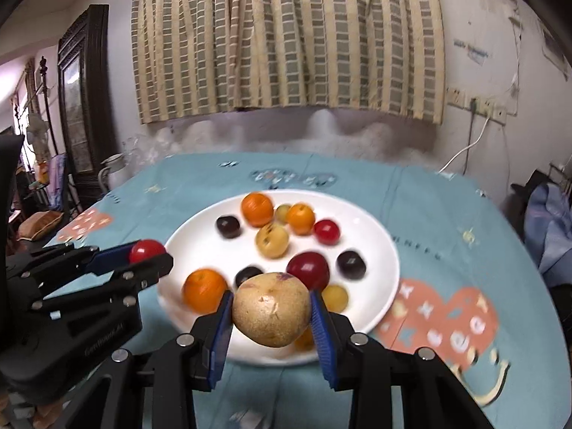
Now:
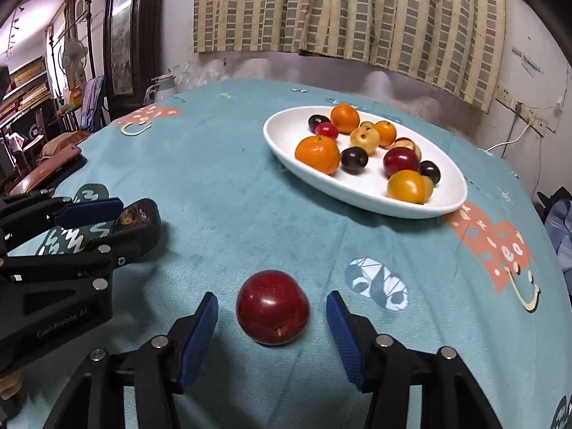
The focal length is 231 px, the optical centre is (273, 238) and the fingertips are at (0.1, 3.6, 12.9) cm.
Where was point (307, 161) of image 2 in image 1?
[193, 303]
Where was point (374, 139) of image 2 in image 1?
[279, 241]
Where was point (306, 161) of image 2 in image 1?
[192, 303]
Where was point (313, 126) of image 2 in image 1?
[221, 229]
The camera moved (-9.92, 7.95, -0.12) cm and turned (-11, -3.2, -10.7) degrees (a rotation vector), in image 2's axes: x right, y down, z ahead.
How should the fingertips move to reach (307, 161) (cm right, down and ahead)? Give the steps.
Match in image 1: (193, 303)
Lens distortion: too large to triangulate
Depth by eye: about 20.4 cm
Right of the camera: about 3.2 cm
Down from the camera: about -7.1 cm
Offset = (right, down, depth) - fingertips = (3.2, -7.1, 20.4) - (0.1, 3.6, 12.9) = (3.1, -10.7, 7.5) cm
Between the fingers? no
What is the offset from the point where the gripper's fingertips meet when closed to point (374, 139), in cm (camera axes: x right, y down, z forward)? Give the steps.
Match in image 1: (279, 241)
Lens distortion: too large to triangulate
Depth by eye: about 24.5 cm
Right of the camera: about 12.4 cm
Down from the camera: about -12.1 cm
Offset = (right, down, depth) - fingertips = (12.4, -12.1, 24.5) - (0.1, 3.6, 12.9) = (12.3, -15.7, 11.6) cm
Between the fingers? no
